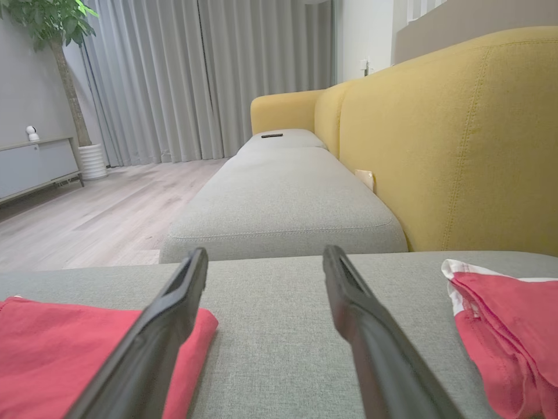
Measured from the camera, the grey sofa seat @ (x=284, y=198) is 0.72 m away.
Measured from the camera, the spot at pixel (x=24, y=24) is 2.47 m away.
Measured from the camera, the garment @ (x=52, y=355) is 0.20 m away.
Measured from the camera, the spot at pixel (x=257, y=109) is 2.83 m away.
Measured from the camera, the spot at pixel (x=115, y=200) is 2.21 m away.
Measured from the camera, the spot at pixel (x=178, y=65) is 3.44 m away.
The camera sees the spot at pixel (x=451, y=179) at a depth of 0.53 m.
